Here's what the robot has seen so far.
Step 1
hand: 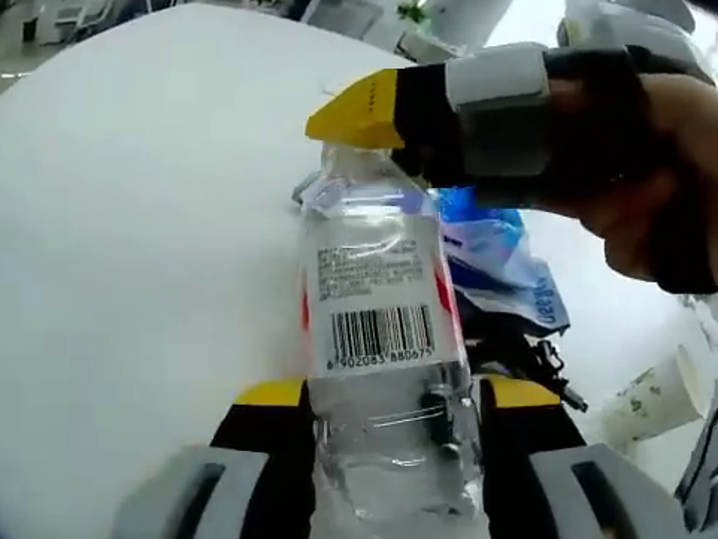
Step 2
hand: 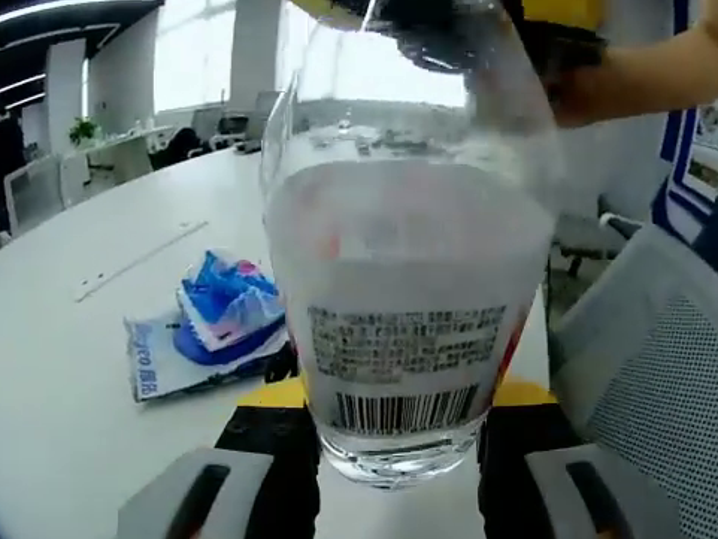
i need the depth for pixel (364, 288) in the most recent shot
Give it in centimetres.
5.1
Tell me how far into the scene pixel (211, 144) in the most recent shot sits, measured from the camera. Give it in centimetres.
221.6
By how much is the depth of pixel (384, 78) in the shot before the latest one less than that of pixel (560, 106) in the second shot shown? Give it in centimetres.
6.2
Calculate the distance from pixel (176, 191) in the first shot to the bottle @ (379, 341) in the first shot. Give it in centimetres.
16.6
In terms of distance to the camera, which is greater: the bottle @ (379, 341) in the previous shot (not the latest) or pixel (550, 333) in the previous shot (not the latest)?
pixel (550, 333) in the previous shot (not the latest)
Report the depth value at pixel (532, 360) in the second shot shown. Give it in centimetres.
27.4
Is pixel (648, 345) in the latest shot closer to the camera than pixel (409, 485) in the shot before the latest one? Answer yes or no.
no
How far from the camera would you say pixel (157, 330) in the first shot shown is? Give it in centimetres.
12.4
